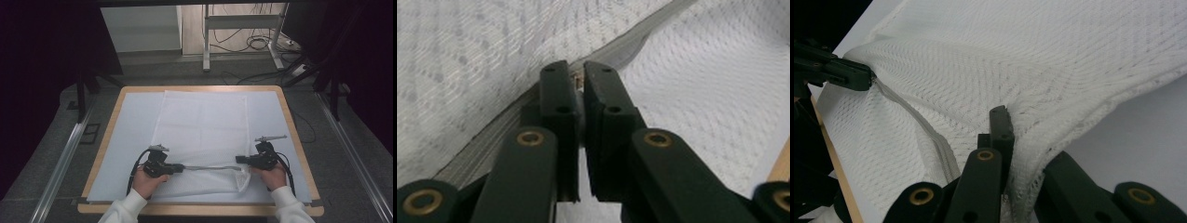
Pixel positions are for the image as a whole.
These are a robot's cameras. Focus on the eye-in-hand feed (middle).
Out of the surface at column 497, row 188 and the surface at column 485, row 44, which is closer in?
surface at column 497, row 188

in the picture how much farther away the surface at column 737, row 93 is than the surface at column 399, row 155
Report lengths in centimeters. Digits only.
11.5

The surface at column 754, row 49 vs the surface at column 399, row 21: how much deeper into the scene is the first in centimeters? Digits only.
12.2

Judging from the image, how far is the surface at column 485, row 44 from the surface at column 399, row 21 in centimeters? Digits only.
3.0

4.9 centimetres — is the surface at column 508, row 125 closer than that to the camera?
No

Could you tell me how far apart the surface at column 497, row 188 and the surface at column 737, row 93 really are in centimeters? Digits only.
17.0

